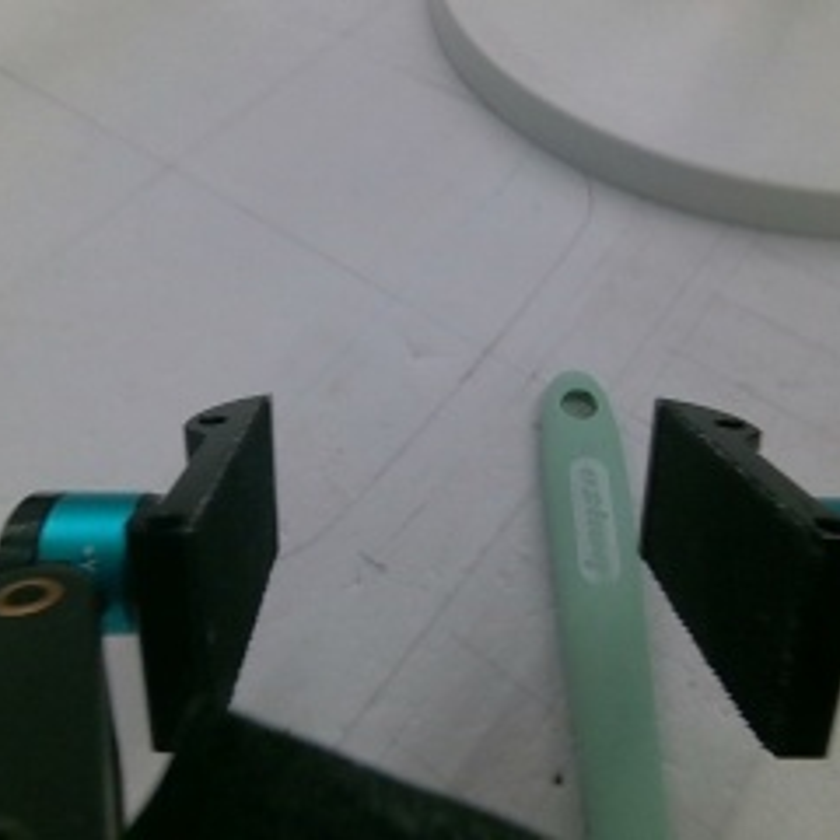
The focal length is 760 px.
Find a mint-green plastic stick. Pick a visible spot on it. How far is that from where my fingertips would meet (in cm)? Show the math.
Where the fingertips would meet: at (453, 470), depth ≈ 11.4 cm
Mint-green plastic stick: at (586, 488), depth ≈ 14.3 cm
Forward = object depth - fingertip depth = 14.3 - 11.4 = 2.9 cm
Right of the fingertips ≈ 2.7 cm
Down from the fingertips ≈ 0.5 cm
Distance = √(forward² + right² + down²) = √(2.9² + 2.7² + 0.5²) = 4.0 cm
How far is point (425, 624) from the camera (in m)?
0.135
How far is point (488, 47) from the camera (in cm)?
20.2
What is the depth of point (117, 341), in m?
0.170
